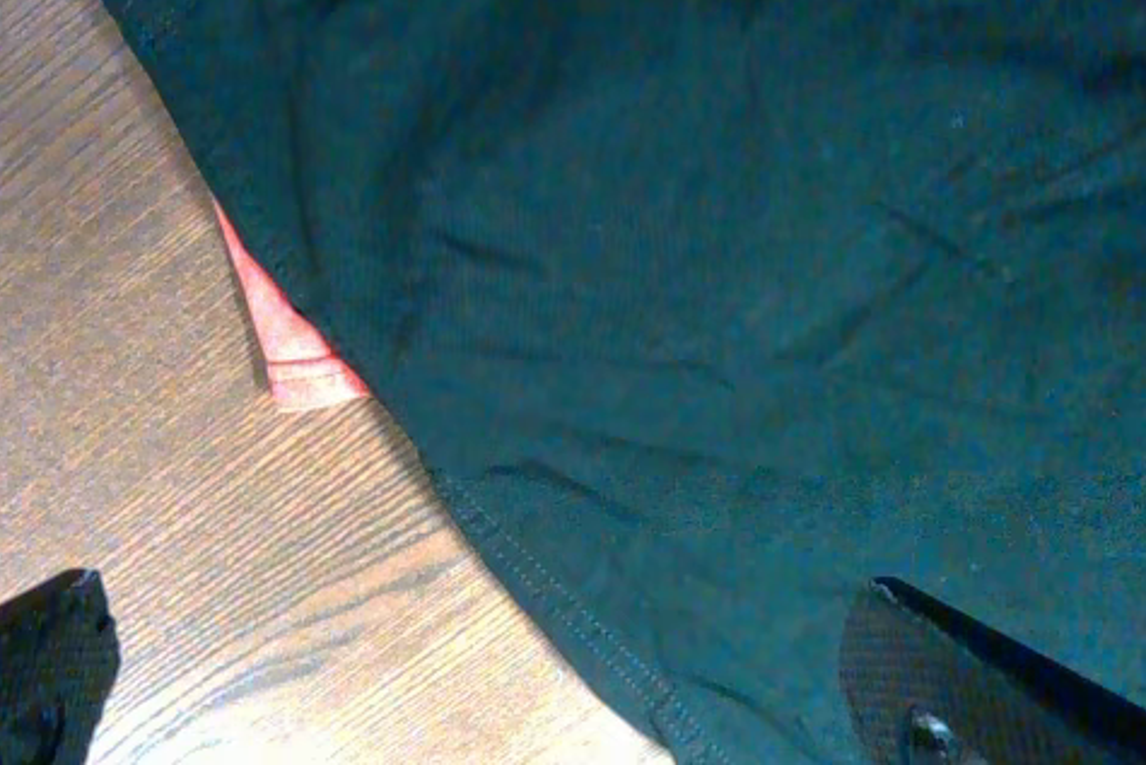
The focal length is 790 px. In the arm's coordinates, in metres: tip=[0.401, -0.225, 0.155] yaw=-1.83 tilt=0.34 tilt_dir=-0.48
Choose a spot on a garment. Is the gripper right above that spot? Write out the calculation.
Garment: at (734, 187)
Spot straight below the gripper: (443, 395)
Error right in the picture ~ 0.087 m
Error up in the picture ~ 0.063 m
Picture right, in the arm's axes = (cos(yaw), sin(yaw)) = (cos(-1.83), sin(-1.83)) = (-0.256, -0.967)
Picture up, in the arm's axes = (-sin(yaw), cos(yaw)) = (0.967, -0.256)
Move = error right * picture right + error up * picture up = 0.087 * (-0.256, -0.967) + 0.063 * (0.967, -0.256) = (0.039, -0.100) m
New position = tip + move = (0.401, -0.225) + (0.039, -0.100) = (0.440, -0.325) m
Distance to move = sqrt(0.039**2 + (-0.100)**2) = 0.107 m
Lined up (within 0.02 m)? 0.107 >= 0.02, so no
